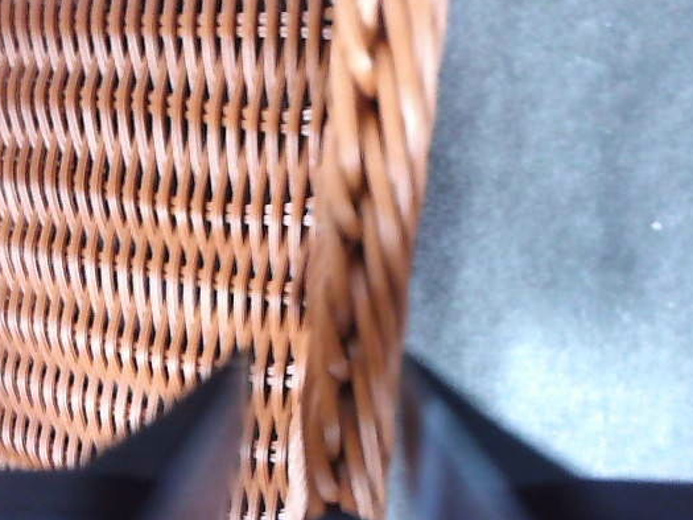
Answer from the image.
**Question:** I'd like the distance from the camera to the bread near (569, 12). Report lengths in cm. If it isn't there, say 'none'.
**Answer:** none

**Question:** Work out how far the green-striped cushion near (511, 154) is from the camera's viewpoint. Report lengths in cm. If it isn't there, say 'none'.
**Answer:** none

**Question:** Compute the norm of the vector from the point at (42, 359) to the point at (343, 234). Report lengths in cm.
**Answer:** roughly 13.5 centimeters

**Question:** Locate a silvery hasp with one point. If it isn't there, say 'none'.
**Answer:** none

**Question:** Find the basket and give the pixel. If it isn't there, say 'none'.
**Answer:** (124, 194)

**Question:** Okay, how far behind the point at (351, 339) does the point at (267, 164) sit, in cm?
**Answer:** roughly 4.5 centimeters

